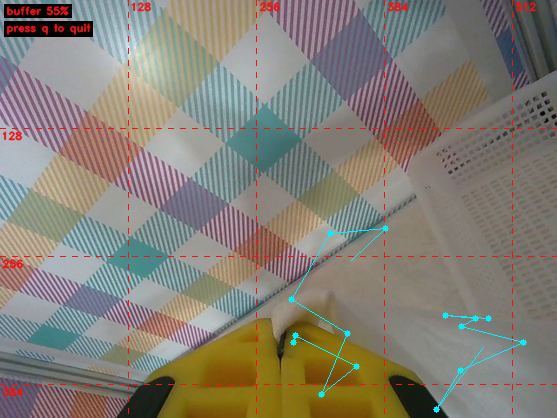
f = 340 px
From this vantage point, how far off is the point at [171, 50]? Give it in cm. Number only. 43.4
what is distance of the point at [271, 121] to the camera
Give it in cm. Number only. 52.1
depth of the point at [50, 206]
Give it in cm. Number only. 55.8
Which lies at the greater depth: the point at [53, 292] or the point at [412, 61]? point at [53, 292]
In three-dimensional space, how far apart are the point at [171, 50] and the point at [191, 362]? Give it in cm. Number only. 44.9
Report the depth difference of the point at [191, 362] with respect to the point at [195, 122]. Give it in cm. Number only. -43.5
